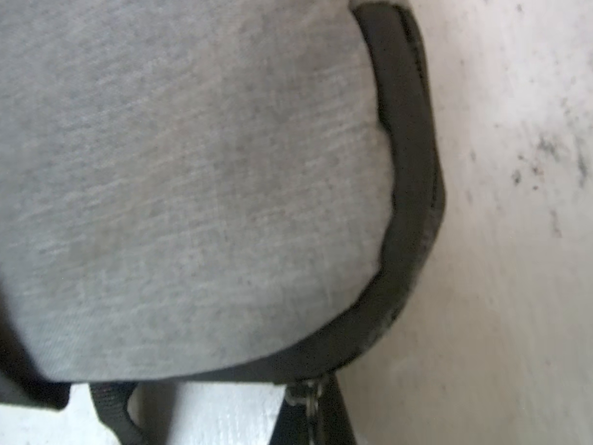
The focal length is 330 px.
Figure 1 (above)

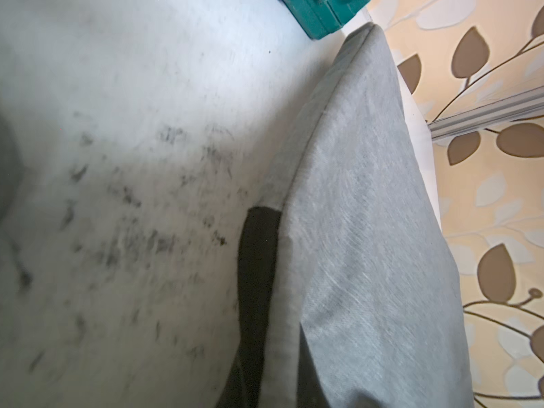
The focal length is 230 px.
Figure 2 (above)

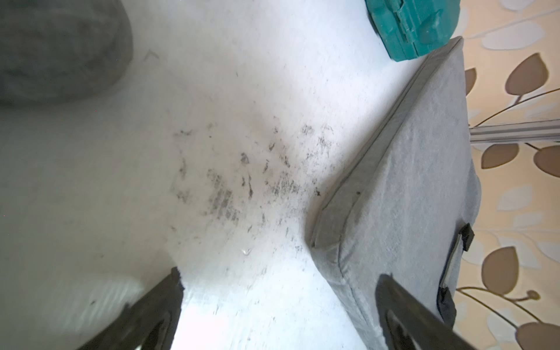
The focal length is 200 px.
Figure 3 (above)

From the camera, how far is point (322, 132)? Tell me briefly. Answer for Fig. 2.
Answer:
The camera is 12.1cm from point (322, 132).
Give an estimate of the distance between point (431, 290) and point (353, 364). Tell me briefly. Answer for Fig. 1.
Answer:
Best guess: 3.2cm.
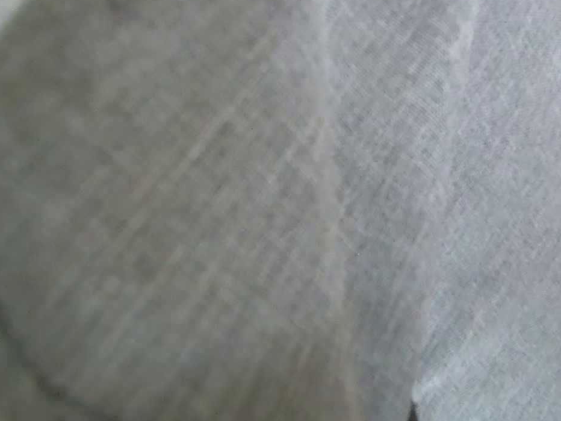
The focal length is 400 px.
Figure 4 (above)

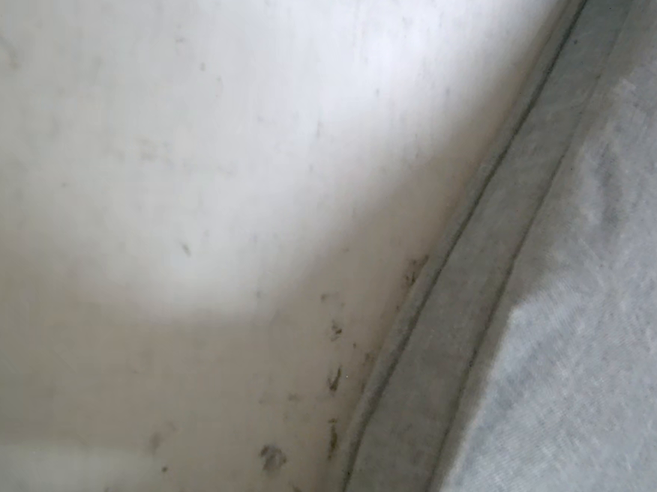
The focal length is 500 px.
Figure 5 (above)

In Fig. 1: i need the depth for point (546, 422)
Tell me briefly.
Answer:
Somewhere near 8.6cm.
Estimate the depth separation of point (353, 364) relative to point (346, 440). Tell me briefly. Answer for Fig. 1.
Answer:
Just about 3.2cm.
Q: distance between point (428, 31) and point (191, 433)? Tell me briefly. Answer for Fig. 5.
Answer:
Around 10.0cm, point to point.
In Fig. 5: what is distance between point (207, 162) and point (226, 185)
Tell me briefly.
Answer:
Approximately 0.5cm.
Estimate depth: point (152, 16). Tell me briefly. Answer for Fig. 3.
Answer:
It's about 8.6cm away.
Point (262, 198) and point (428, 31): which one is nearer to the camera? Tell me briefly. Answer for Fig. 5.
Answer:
That's point (262, 198).
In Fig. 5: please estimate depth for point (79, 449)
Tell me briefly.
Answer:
8.2cm from the camera.
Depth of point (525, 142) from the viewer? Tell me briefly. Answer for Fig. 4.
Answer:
11.0cm from the camera.
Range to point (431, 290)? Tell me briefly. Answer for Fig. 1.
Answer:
Looks like 9.7cm.
